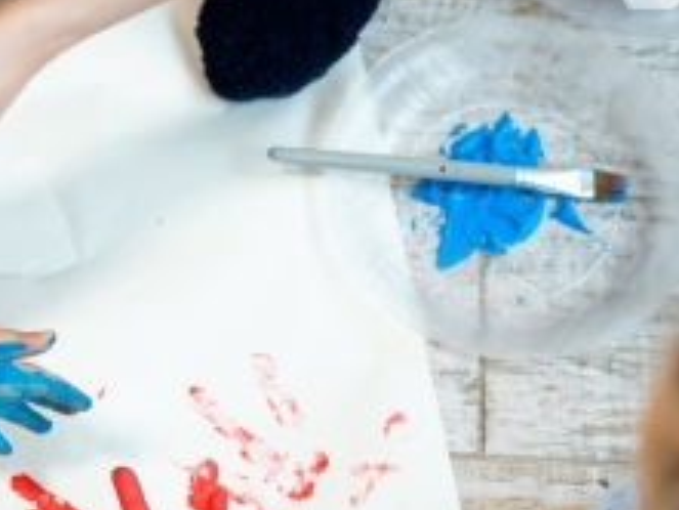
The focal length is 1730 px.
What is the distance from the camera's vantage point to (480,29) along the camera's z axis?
46.6 inches

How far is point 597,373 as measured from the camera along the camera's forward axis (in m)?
1.15

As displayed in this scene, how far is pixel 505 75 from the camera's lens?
1.18 m

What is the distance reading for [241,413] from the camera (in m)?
1.06

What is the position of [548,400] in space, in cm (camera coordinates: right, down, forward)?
(13, 9, 114)

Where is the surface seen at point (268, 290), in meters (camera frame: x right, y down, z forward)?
(-0.04, 0.02, 1.09)

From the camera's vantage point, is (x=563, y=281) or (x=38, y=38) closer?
(x=38, y=38)

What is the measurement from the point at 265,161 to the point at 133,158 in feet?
0.28

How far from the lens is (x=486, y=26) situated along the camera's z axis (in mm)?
1185

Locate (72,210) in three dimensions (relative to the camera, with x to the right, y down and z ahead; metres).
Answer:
(-0.17, -0.03, 1.09)

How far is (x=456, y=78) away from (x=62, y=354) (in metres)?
0.33

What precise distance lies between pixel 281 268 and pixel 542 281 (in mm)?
175

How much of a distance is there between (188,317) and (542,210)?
0.25m

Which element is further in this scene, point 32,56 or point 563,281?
point 563,281

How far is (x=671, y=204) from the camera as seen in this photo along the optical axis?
3.87 feet

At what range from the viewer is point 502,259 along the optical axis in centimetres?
115

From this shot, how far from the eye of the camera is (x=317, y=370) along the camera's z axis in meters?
1.08

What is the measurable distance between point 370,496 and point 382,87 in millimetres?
274

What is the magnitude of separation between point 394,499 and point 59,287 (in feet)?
0.81

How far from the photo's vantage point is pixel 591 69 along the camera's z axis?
1.19 meters
